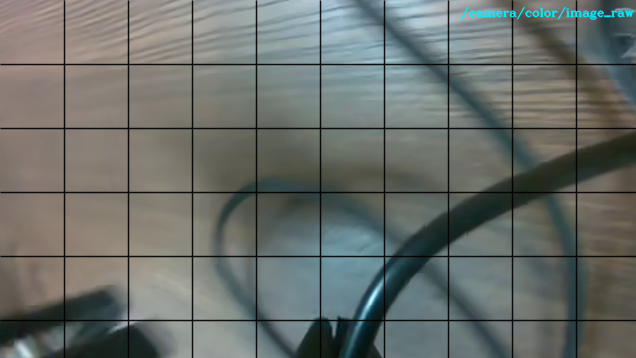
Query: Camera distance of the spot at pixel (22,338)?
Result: I'd say 190 mm.
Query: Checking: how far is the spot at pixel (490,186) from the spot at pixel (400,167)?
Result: roughly 29 mm
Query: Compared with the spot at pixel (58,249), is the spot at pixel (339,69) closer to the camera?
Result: yes
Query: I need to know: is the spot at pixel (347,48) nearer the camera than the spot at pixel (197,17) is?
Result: yes
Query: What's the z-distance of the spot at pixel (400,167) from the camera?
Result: The spot at pixel (400,167) sits about 135 mm away.
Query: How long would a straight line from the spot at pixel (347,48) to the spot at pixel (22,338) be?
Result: I'd say 190 mm.
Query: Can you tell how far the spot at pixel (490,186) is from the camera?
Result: Close to 118 mm.
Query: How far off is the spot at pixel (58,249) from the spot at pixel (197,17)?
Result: About 353 mm, straight-line.
